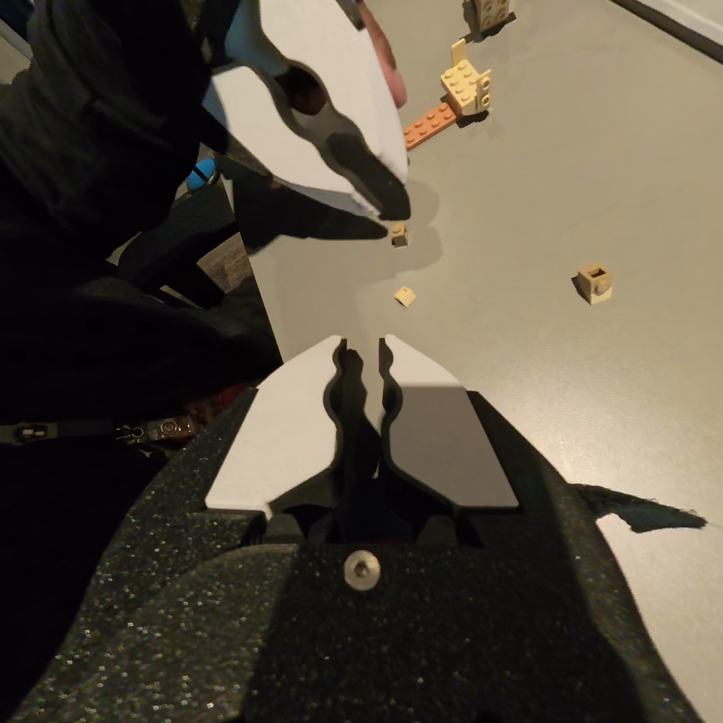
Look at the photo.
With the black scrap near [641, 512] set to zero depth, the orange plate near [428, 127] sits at 4 inches.
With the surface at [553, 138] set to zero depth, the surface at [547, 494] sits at -4 inches.
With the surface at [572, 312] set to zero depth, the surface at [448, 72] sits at 2 inches.
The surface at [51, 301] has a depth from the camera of 6 inches.
